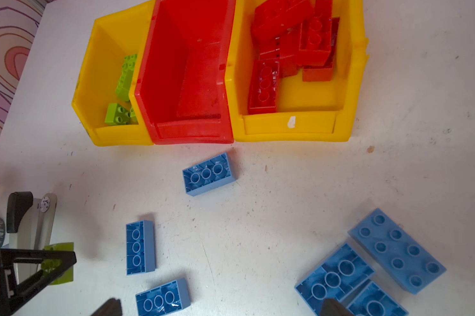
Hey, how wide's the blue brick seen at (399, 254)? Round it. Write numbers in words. three centimetres
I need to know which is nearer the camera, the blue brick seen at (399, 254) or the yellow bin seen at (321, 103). the blue brick
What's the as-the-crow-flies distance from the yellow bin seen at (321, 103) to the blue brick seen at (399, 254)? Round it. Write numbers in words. seventeen centimetres
